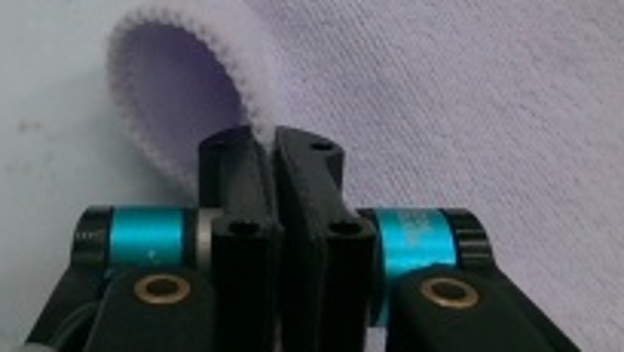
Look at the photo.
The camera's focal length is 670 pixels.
What distance separates the point at (x=478, y=44) from the camera in centimeters? The camera is 14.6 cm from the point at (x=478, y=44).
which is deeper the point at (x=22, y=62) or the point at (x=402, y=338) That's the point at (x=22, y=62).
Please estimate how far the point at (x=7, y=234) lies from the point at (x=402, y=338). Report lengths in centimeters. I'd say 7.1 cm.
